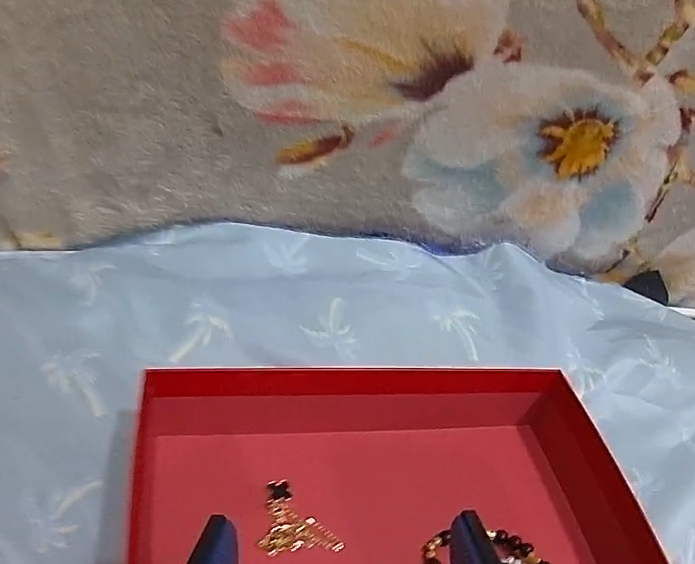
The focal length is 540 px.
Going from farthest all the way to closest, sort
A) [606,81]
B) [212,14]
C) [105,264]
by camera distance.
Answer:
[105,264]
[606,81]
[212,14]

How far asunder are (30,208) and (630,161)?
480 mm

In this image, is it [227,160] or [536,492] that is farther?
[227,160]

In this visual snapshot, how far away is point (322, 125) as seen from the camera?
368 mm

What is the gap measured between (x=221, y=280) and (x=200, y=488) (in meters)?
0.17

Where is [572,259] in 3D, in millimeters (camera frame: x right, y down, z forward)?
(204, -27, 462)

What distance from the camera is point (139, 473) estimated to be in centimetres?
20.8

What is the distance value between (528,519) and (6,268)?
1.335 ft

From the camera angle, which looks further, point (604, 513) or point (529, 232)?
point (529, 232)

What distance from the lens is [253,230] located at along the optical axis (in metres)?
0.42

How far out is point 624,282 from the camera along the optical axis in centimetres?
48.8

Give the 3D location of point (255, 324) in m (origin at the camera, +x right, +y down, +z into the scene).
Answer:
(-0.059, 0.026, 0.339)

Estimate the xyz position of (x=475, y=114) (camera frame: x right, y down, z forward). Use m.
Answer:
(0.090, -0.122, 0.365)

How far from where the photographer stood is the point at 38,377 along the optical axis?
0.911 ft

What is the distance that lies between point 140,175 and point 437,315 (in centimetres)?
24.1

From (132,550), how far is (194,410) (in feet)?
0.32

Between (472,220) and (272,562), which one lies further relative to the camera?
(472,220)

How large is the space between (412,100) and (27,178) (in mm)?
291

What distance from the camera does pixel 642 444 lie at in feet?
1.05

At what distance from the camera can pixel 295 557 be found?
0.23m

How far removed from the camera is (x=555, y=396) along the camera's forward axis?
0.996 ft

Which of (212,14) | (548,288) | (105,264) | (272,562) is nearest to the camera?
(272,562)

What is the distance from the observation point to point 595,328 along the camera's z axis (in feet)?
1.31
